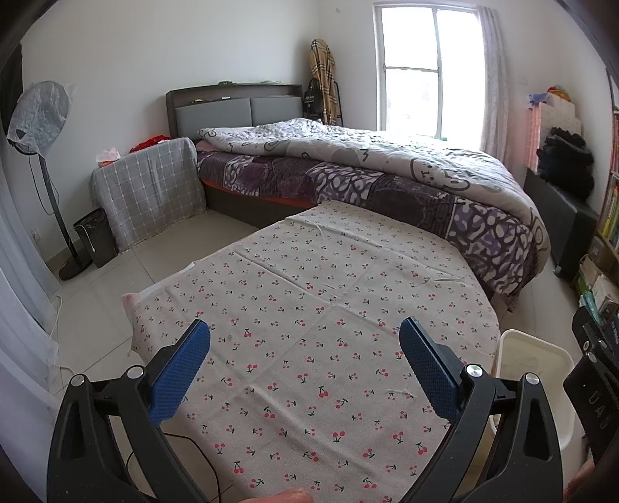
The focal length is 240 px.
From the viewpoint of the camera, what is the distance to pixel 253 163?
106.9 cm

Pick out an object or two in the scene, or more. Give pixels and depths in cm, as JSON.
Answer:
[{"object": "cherry-print tablecloth", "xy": [309, 328], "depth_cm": 37.2}]

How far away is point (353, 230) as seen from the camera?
0.608m

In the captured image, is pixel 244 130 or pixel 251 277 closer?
pixel 251 277

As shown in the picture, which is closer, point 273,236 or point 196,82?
point 273,236

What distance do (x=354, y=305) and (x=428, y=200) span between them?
41.7 centimetres

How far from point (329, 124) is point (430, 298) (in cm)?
264.4

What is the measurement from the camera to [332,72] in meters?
2.261

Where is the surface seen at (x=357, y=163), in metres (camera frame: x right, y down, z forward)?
(0.192, -0.340, 0.811)

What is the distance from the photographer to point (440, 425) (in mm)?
211

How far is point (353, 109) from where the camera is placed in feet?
8.194

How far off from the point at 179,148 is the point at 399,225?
1.307 meters

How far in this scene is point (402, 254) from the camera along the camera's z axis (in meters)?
0.509

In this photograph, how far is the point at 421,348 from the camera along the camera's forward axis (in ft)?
0.281

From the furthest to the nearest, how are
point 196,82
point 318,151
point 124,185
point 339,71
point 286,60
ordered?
point 339,71 > point 286,60 > point 196,82 > point 124,185 > point 318,151

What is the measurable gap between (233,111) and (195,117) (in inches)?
14.70

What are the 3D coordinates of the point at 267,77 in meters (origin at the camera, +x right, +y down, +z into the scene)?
(-0.381, -1.811, 1.904)

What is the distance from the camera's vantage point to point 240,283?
0.467 meters
